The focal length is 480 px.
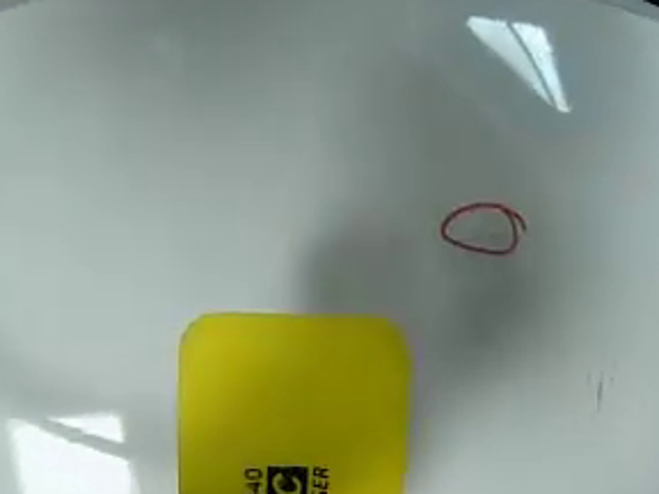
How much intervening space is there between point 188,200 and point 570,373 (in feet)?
0.633

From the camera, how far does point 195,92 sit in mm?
199

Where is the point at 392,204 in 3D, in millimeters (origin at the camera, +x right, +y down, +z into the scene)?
(27, -18, 205)

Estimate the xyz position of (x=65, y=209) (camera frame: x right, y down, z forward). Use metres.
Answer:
(-0.111, -0.019, 0.183)

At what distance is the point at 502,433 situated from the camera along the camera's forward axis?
19.9 centimetres

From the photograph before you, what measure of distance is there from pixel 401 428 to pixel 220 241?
12.4cm

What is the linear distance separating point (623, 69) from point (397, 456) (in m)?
0.274

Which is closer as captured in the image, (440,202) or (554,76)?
(440,202)

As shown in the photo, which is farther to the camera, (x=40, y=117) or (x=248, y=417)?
(x=40, y=117)

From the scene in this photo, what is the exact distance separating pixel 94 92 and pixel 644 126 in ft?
0.963

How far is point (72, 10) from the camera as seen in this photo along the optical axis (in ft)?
0.643

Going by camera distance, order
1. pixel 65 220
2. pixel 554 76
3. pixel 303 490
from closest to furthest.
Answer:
pixel 303 490, pixel 65 220, pixel 554 76

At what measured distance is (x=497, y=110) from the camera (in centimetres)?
22.0

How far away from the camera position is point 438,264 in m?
0.204

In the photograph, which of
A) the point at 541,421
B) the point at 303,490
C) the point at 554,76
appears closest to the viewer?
the point at 303,490

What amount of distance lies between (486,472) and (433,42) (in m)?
0.205

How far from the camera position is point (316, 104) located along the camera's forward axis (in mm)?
206

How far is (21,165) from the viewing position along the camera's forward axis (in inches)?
7.18

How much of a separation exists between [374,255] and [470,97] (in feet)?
0.304

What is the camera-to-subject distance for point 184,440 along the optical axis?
0.083 metres

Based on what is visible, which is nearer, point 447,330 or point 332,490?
point 332,490

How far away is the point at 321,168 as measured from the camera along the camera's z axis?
202 millimetres

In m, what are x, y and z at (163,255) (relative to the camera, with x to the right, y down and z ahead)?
(-0.067, 0.002, 0.187)
